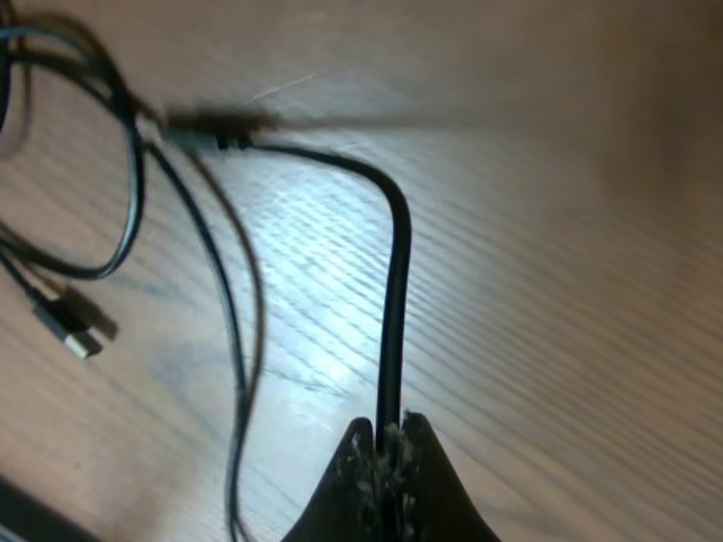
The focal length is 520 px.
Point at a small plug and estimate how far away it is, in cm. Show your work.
Location: (54, 311)
Edge pixels: (41, 299), (96, 354)
Size in pixels = sqrt((96 - 41)^2 + (354 - 299)^2) = 78 px
True size: about 3.7 cm
Distance = focal length * true size / size in pixels = 520 * 3.7 / 78 = 24.7 cm
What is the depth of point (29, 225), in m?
0.233
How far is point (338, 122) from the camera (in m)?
0.178
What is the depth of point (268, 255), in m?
0.205
